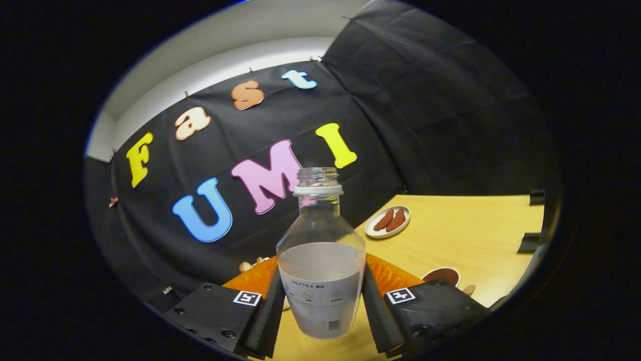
Query: Which is nearer to us in this shot, the bottle at (321, 260) or the plate at (387, 221)?
Result: The bottle is nearer the lens.
Query: Guess how far the spot at (381, 99) is from the lens. In mm, please. No need to be exact.
Result: It's about 919 mm away.
Query: Give the depth of the spot at (328, 222) relative to the camera. In mm, please. No need to be exact.
Result: It's 104 mm away.
Query: What's the depth to the spot at (247, 105) (mm)? No need to be exact.
Result: 774 mm, roughly.
Query: Which is further off, the spot at (355, 251) or the spot at (366, 73)?
Result: The spot at (366, 73) is further.
